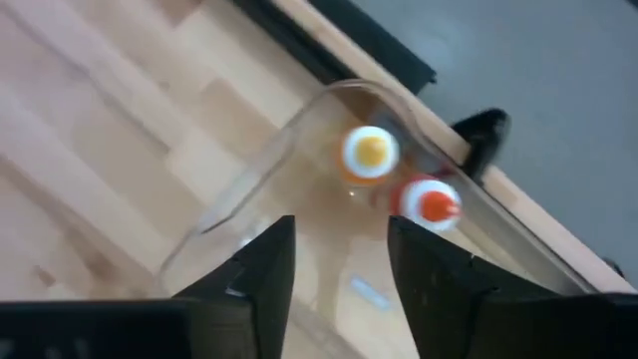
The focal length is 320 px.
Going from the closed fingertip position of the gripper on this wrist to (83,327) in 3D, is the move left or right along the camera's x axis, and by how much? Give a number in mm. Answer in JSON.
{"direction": "left", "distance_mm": 36}

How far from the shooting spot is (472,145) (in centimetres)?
24.2

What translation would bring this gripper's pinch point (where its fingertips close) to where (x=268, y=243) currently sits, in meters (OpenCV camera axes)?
(-0.023, -0.002, -0.027)

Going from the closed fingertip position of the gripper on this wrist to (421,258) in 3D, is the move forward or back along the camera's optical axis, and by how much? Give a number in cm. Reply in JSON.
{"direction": "back", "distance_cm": 2.8}

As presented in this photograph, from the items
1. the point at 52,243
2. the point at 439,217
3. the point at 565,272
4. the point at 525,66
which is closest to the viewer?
the point at 439,217

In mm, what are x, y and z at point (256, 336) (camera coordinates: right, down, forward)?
(-10, 26, 53)

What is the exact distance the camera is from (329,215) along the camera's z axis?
0.868ft

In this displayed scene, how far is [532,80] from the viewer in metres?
1.041

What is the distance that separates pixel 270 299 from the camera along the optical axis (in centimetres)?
6.3

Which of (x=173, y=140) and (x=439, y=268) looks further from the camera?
(x=173, y=140)

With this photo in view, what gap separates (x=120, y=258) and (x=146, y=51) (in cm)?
17.7

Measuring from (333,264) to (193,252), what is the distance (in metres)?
0.115

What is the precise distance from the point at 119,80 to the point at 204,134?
8.9cm

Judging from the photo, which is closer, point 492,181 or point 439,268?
point 439,268

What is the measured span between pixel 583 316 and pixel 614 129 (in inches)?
56.13

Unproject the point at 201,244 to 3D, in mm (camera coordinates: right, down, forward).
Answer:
(-94, 55, 266)

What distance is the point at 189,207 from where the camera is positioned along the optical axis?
268 millimetres

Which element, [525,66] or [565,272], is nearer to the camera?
[565,272]

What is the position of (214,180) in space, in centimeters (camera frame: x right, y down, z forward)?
(-8.4, 0.2, 26.8)

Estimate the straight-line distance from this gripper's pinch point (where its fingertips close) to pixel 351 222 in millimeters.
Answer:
157

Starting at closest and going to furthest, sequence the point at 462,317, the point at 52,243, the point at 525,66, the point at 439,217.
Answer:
1. the point at 462,317
2. the point at 439,217
3. the point at 52,243
4. the point at 525,66

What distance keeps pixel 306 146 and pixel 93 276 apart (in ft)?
0.686

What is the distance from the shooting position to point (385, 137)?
16.4cm

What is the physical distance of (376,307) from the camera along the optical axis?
26.1cm

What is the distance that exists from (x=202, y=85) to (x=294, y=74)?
0.255 feet

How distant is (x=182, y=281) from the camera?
0.871ft

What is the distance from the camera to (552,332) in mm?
43
